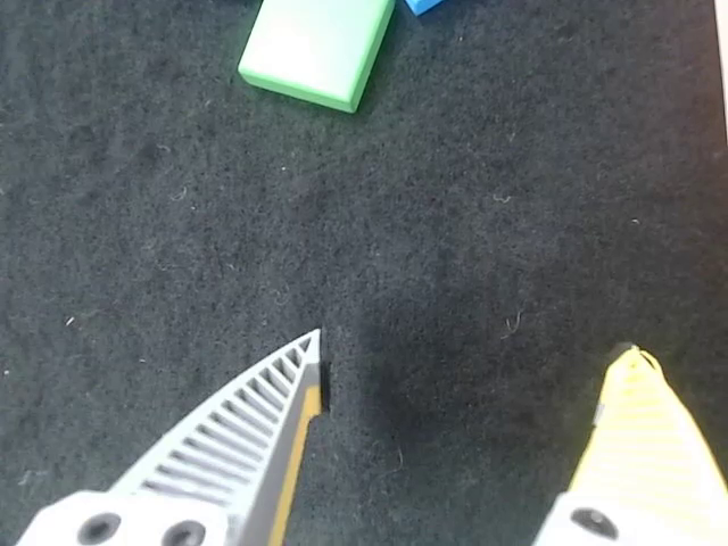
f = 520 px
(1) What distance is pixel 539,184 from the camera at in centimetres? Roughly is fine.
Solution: The image puts pixel 539,184 at a depth of 13 centimeters.
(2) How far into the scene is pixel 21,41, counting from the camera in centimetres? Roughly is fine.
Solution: From the lens, pixel 21,41 is about 17 centimeters away.
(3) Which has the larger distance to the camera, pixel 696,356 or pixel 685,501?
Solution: In terms of distance to the camera, between pixel 696,356 and pixel 685,501 the larger belongs to pixel 696,356.
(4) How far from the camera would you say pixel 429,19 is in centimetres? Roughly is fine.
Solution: The camera sees pixel 429,19 at a depth of 15 centimeters.
